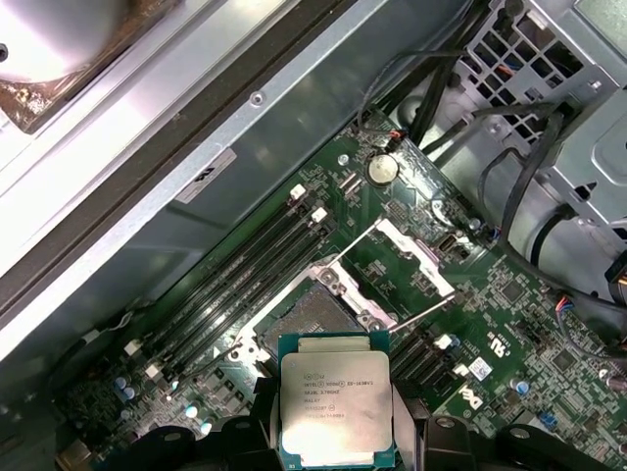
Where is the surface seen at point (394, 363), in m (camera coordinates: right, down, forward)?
(0.055, 0.083, 0.260)

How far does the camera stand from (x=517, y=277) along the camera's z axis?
0.267 metres

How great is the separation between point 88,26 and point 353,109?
20.2cm

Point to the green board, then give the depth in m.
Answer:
(509,325), 0.265 m

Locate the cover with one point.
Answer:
[420,263]

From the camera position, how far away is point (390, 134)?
25.4cm

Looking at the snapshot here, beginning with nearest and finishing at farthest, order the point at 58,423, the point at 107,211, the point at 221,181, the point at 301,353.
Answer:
the point at 107,211, the point at 301,353, the point at 221,181, the point at 58,423

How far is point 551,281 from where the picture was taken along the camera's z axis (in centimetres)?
25.8

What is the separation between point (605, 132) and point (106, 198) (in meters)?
0.222

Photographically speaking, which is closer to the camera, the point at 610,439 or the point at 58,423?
the point at 58,423

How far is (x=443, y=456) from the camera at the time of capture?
91mm

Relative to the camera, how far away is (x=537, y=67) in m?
0.221

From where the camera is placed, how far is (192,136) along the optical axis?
0.396 feet

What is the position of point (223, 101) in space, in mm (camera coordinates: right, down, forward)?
(-28, -43, 120)

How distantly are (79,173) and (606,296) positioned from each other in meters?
0.401

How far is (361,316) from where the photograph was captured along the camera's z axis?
0.259 meters

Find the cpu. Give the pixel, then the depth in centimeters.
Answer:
[335,406], 14.6 centimeters

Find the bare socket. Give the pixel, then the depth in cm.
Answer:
[305, 318], 26.3 cm

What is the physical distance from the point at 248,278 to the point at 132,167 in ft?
0.505

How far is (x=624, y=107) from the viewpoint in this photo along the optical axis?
0.188 m

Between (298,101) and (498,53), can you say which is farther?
(498,53)
